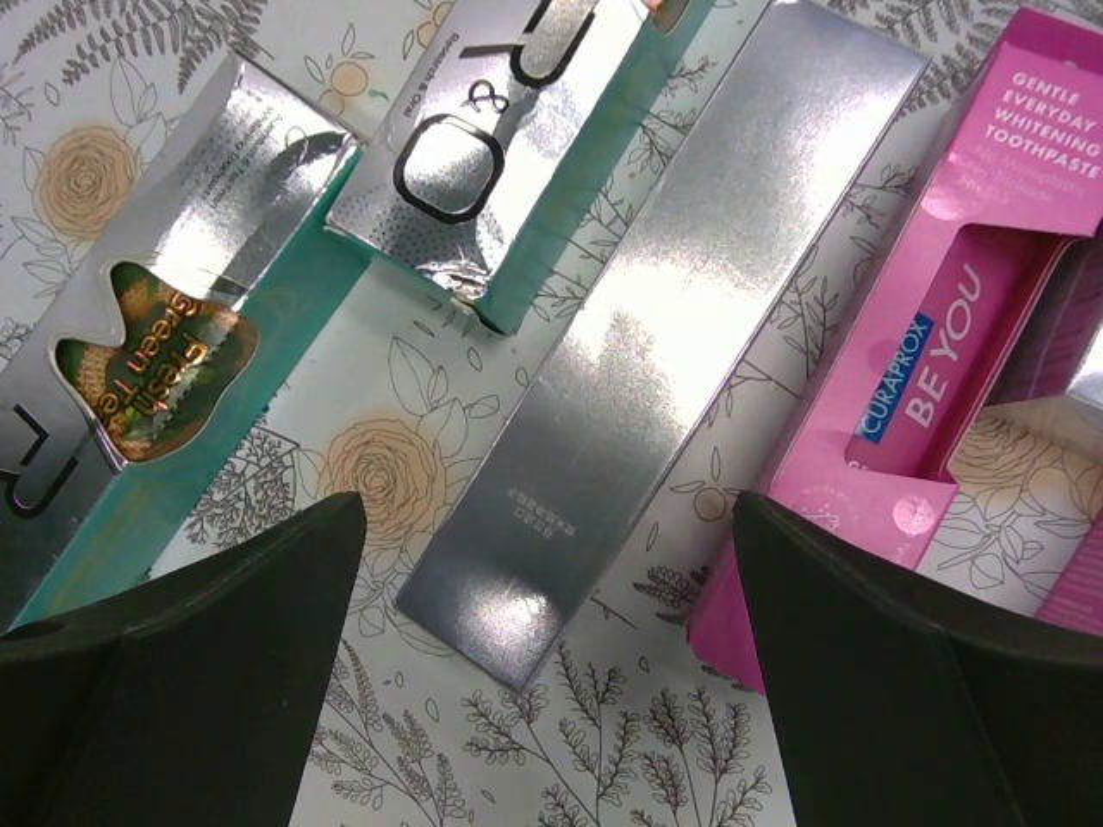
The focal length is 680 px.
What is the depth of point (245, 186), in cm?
17.2
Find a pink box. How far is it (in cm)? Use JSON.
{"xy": [1012, 173], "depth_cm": 15.0}
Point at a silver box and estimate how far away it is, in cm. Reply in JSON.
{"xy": [783, 138], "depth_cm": 14.8}
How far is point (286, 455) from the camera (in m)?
0.21
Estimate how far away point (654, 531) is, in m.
0.19
